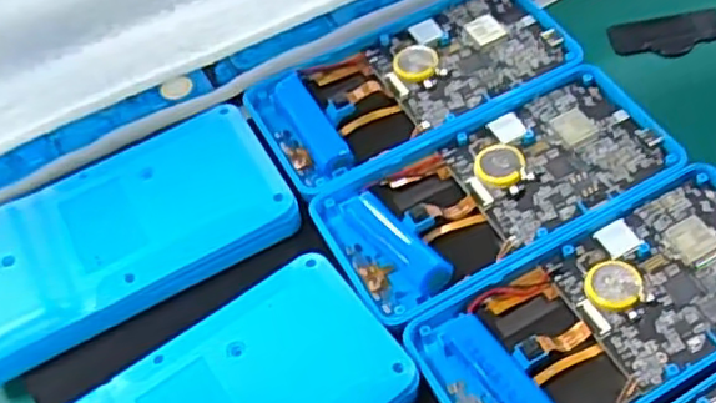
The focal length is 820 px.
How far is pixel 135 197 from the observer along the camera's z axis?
34.0 centimetres

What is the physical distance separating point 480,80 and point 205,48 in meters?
0.121

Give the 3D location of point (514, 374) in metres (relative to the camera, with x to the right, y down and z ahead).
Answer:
(0.051, 0.056, 0.260)

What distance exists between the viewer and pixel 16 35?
419 mm

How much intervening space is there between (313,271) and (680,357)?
0.437ft

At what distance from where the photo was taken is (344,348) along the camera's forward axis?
11.04 inches

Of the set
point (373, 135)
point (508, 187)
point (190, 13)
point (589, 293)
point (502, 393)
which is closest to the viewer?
point (502, 393)

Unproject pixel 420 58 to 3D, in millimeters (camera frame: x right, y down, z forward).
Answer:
(29, -63, 369)

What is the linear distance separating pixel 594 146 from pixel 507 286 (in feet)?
0.247

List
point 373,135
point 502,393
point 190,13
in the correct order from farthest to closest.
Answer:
point 190,13
point 373,135
point 502,393

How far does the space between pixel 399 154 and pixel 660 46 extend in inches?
5.63

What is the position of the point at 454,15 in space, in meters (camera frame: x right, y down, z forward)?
(0.046, -0.086, 0.385)

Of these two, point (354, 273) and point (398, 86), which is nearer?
point (354, 273)

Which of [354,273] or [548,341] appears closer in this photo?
[548,341]

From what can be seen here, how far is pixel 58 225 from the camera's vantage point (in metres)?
0.337

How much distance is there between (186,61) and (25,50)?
9.0 cm

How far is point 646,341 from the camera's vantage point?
270mm

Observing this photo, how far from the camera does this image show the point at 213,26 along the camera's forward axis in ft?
1.272

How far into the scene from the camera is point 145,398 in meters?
0.283

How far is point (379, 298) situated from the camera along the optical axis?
30.5 centimetres

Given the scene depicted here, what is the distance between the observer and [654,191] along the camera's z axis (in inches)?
12.03

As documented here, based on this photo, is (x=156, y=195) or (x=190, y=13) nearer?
(x=156, y=195)

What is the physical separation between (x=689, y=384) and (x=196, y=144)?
0.709 feet
